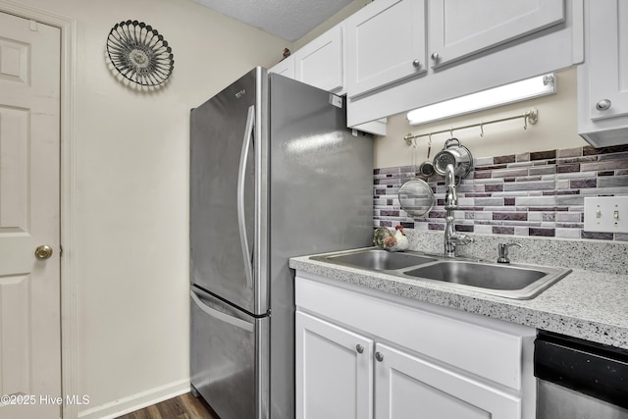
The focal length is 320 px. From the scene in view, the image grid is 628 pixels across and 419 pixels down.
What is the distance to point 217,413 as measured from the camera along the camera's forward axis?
1.69 meters

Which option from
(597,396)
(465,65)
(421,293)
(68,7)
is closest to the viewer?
(597,396)

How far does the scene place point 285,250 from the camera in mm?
1443

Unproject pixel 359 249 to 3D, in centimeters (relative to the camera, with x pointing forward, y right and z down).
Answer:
(176, 25, 22)

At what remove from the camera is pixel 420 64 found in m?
1.26

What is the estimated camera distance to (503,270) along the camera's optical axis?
1.28 meters

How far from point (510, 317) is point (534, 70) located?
786 millimetres

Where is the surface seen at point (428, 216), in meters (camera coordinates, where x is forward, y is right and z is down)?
(1.69, 0.61, 0.04)

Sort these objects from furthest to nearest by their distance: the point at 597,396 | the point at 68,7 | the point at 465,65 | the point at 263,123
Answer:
the point at 68,7 → the point at 263,123 → the point at 465,65 → the point at 597,396

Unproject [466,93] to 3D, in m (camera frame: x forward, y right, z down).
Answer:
(1.17, 0.56, -0.43)

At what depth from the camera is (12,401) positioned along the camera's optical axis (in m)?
1.54

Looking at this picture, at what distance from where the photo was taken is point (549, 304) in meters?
0.77

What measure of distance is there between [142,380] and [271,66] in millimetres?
2328

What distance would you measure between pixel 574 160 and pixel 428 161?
23.9 inches

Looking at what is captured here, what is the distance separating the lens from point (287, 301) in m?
1.47

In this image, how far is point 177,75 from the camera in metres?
2.00

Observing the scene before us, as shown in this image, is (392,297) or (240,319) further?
(240,319)

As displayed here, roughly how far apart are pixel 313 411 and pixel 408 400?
1.74 ft

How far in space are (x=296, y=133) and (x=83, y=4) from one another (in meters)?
1.40

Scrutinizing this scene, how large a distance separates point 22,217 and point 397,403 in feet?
6.19

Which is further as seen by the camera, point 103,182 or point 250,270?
point 103,182

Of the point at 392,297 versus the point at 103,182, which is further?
the point at 103,182

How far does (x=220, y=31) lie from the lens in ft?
7.15
